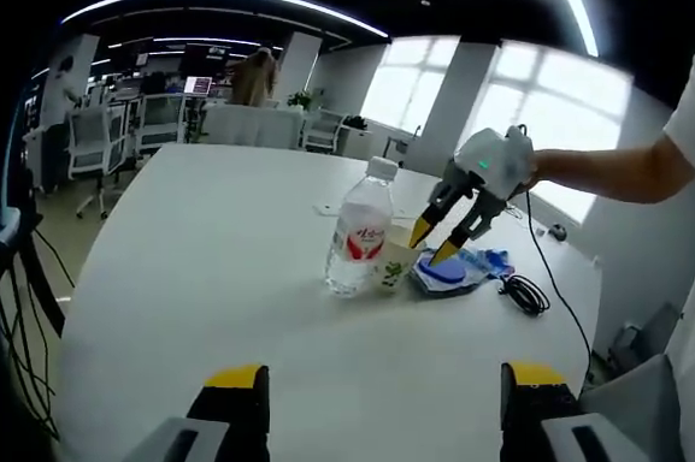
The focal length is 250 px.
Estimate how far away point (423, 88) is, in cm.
318.9
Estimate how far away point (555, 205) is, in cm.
208.0
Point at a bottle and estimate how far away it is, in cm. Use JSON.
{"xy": [366, 209], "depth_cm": 26.7}
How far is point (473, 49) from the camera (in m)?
2.35
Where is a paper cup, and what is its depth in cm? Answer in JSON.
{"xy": [395, 261], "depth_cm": 33.3}
